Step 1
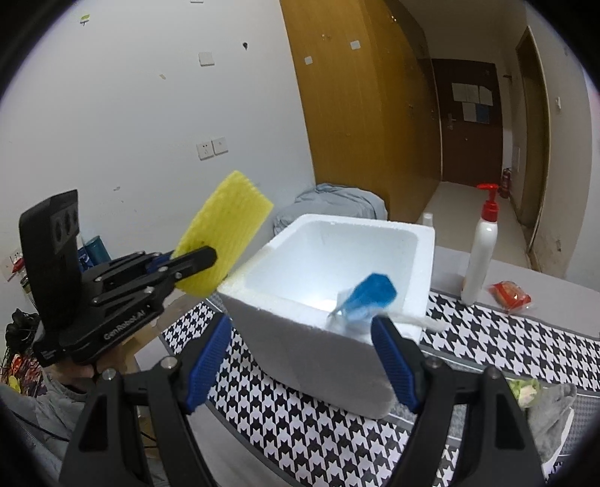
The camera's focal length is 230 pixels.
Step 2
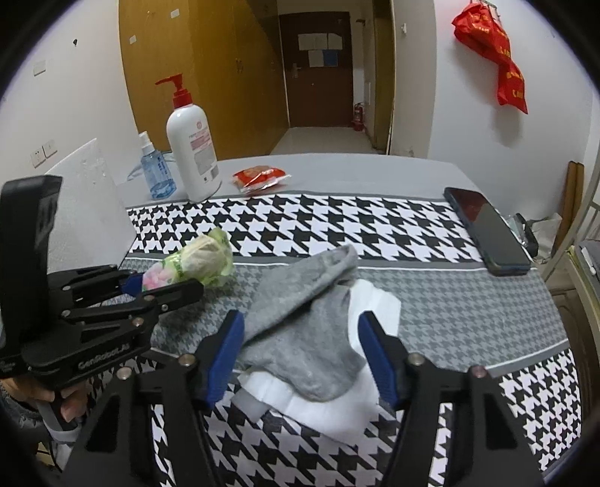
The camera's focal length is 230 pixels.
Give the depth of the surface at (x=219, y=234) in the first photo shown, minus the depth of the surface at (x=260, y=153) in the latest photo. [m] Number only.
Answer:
-1.99
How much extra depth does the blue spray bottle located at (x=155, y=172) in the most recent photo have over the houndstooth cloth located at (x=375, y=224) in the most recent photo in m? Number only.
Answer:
0.08
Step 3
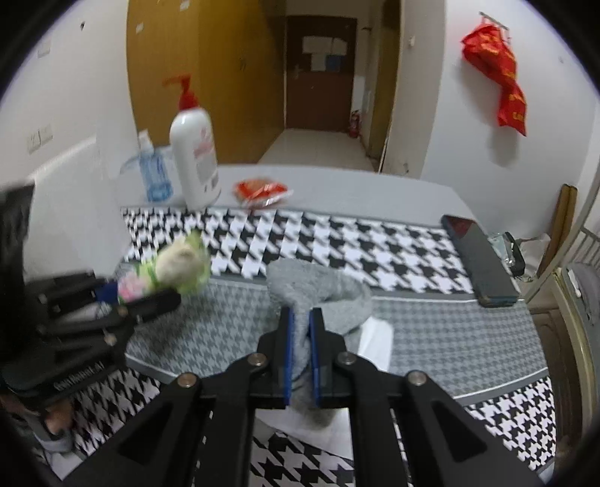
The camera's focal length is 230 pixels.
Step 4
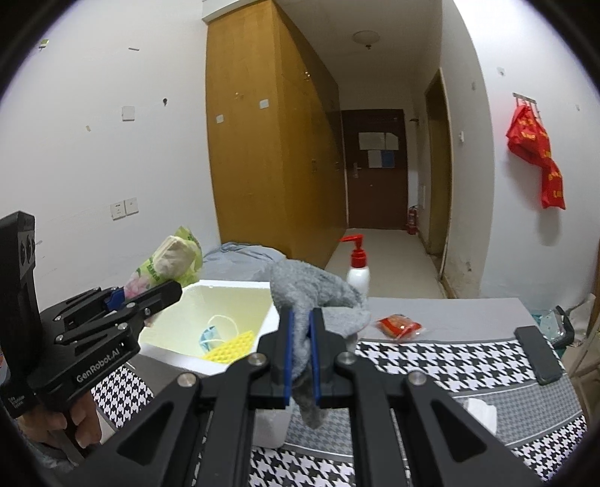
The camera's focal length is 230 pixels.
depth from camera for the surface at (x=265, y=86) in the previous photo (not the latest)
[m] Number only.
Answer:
2.06
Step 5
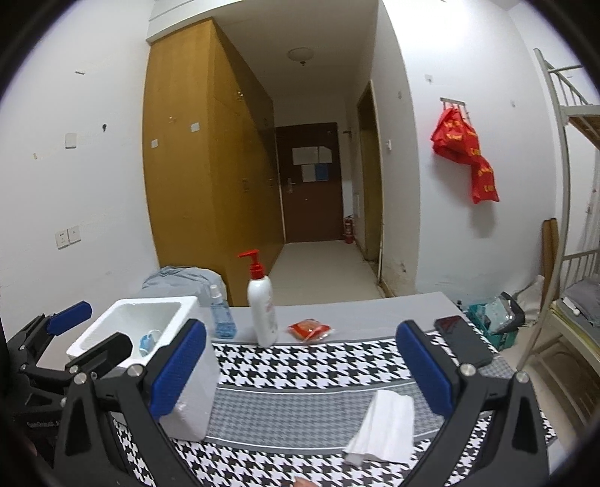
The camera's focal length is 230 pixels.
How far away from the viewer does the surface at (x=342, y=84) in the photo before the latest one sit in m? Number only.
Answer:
3.02
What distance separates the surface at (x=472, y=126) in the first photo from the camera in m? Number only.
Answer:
2.26
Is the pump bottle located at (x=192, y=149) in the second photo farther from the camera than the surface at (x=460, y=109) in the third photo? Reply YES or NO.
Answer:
NO
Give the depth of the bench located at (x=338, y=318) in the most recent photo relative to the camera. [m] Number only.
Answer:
0.53
